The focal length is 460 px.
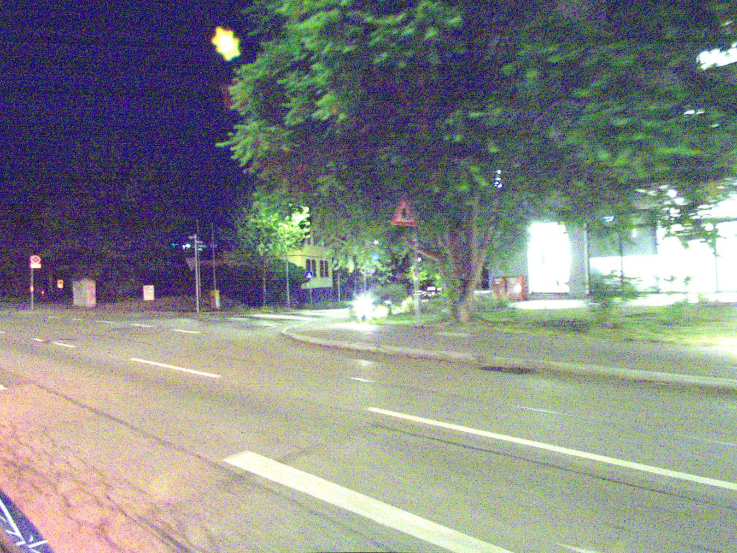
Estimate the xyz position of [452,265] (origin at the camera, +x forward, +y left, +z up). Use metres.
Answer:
(14.35, -2.63, 0.33)

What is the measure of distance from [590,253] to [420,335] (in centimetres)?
1407

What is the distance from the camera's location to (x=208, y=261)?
44695 millimetres

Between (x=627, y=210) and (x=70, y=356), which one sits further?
(x=627, y=210)

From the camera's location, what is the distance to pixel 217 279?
41106 millimetres

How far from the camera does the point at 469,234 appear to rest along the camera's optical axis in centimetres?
1185

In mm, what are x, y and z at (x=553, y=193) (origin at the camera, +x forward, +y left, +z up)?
(9830, -3945, 1715)

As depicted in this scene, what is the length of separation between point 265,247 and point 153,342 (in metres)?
18.6

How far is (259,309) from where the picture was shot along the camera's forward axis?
30570mm

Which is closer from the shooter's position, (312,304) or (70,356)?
(70,356)

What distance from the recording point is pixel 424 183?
1232 cm

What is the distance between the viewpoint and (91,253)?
27.5 m

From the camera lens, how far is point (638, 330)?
9.73m

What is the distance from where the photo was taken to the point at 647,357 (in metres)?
7.21

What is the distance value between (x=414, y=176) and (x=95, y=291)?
26616mm

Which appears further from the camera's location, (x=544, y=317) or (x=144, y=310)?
(x=144, y=310)

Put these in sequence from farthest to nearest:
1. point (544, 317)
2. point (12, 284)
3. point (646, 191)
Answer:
point (12, 284)
point (544, 317)
point (646, 191)

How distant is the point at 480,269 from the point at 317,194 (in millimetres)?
4357

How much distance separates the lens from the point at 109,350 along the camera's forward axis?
408 inches

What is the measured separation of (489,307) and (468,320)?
284 inches

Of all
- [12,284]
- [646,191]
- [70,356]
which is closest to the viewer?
[70,356]

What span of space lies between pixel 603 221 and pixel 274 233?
25320mm

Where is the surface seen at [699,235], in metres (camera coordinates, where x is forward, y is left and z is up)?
(9.09, -6.51, 0.79)
